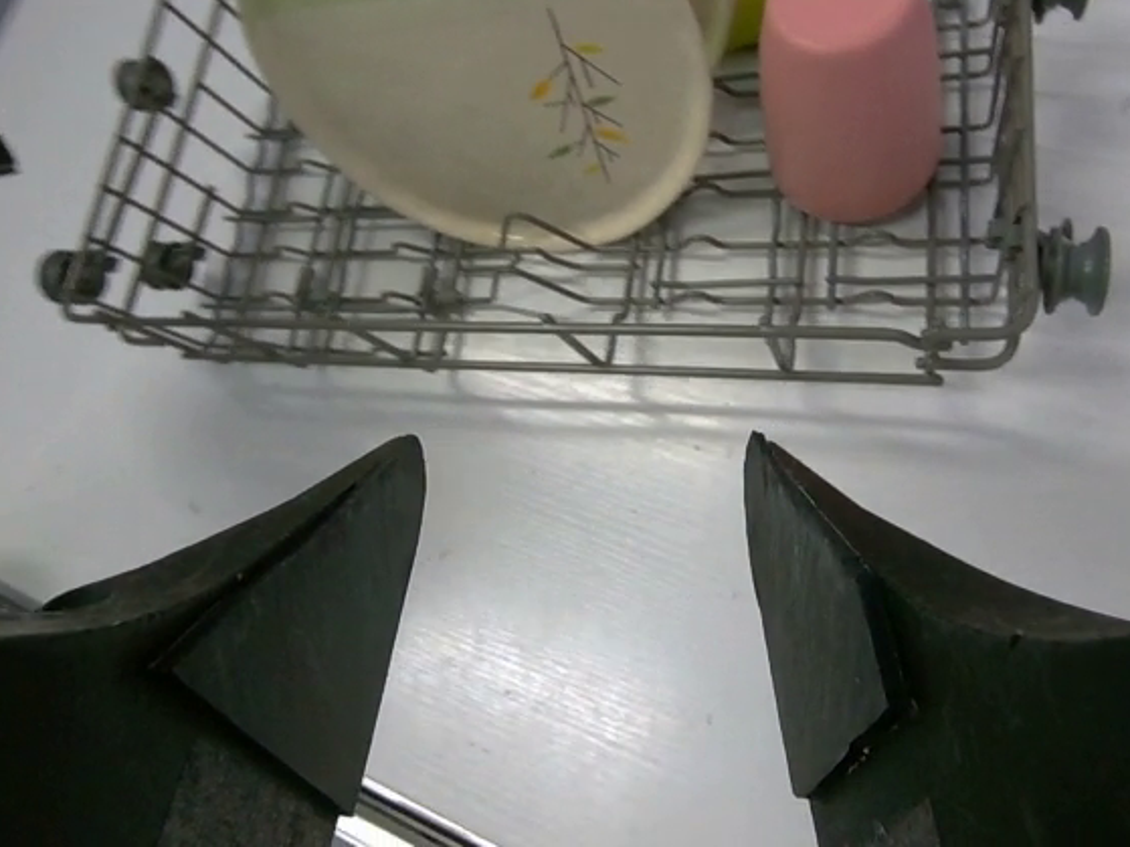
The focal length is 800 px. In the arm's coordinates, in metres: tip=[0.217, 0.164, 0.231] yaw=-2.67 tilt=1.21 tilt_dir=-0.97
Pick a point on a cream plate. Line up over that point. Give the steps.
Cream plate: pixel (482, 43)
Going straight down, the gripper lands at: (765, 549)
Error right in the image ≈ -0.089 m
Error up in the image ≈ 0.200 m
Image right, in the arm's axes = (cos(yaw), sin(yaw)) = (cos(-2.67), sin(-2.67)) = (-0.891, -0.454)
Image up, in the arm's axes = (-sin(yaw), cos(yaw)) = (0.454, -0.891)
Move = error right · image right + error up · image up = -0.089 · (-0.891, -0.454) + 0.200 · (0.454, -0.891) = (0.170, -0.138) m
New position = tip + move = (0.217, 0.164) + (0.170, -0.138) = (0.387, 0.026) m
Distance to move = √(0.170² + (-0.138)²) = 0.219 m
Lined up to begin with (within 0.02 m)? 0.219 ≥ 0.02, so no
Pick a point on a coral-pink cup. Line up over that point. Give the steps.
Coral-pink cup: pixel (850, 33)
Going straight down, the gripper lands at: (765, 549)
Error right in the image ≈ 0.058 m
Error up in the image ≈ 0.164 m
Image right, in the arm's axes = (cos(yaw), sin(yaw)) = (cos(-2.67), sin(-2.67)) = (-0.891, -0.454)
Image up, in the arm's axes = (-sin(yaw), cos(yaw)) = (0.454, -0.891)
Move = error right · image right + error up · image up = 0.058 · (-0.891, -0.454) + 0.164 · (0.454, -0.891) = (0.023, -0.172) m
New position = tip + move = (0.217, 0.164) + (0.023, -0.172) = (0.240, -0.008) m
Distance to move = √(0.023² + (-0.172)²) = 0.174 m
Lined up to begin with (within 0.02 m)? 0.174 ≥ 0.02, so no
